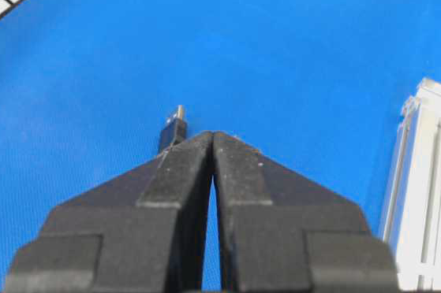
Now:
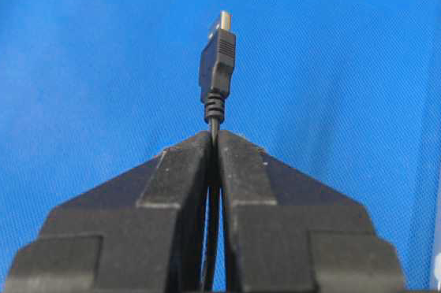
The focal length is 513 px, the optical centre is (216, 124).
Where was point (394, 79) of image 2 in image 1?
[347, 160]
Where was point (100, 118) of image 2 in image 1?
[96, 144]
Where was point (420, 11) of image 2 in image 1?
[373, 112]
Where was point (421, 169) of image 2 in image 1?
hidden
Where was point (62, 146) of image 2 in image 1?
[58, 160]
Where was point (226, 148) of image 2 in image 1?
moved
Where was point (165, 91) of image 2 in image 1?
[155, 133]
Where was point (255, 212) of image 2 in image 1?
on the gripper
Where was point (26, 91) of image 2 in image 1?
[34, 111]
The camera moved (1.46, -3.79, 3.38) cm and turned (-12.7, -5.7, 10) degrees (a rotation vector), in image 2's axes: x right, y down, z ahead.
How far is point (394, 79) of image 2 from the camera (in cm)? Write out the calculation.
Same point in image 1: (347, 160)
Lens distortion: small
With the camera's turn undone = (347, 160) rotated by (12.7, 5.7, -10) degrees = (400, 16)
Parallax in y = 16 - 79 = -63 px
Pixels from centre = 16 - 124 = -108 px
Depth = (focal length * move down - pixels from centre * move ahead) / parallax = (513 * (-3.79) - (-108) * 3.38) / (-63) = (-1944.27 - (-365.04)) / (-63) = -1579.23 / (-63) = 25.1 cm
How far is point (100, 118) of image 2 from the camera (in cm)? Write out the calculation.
Same point in image 1: (96, 144)
Lens distortion: small
With the camera's turn undone = (96, 144) rotated by (12.7, 5.7, -10) degrees = (143, 47)
Parallax in y = 47 - 118 = -71 px
Pixels from centre = 47 - 124 = -77 px
Depth = (focal length * move down - pixels from centre * move ahead) / parallax = (513 * (-3.79) - (-77) * 3.38) / (-71) = (-1944.27 - (-260.26)) / (-71) = -1684.01 / (-71) = 23.7 cm
